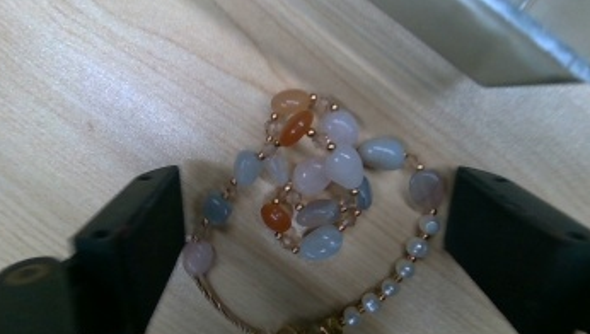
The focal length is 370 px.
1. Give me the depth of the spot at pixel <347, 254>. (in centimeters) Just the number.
10.4
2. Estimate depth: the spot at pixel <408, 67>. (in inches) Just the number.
3.8
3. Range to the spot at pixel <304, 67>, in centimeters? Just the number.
9.7
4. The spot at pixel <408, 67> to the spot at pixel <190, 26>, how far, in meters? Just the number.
0.057
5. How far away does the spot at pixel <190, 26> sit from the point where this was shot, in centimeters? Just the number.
9.6
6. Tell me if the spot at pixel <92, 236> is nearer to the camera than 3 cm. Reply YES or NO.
NO.
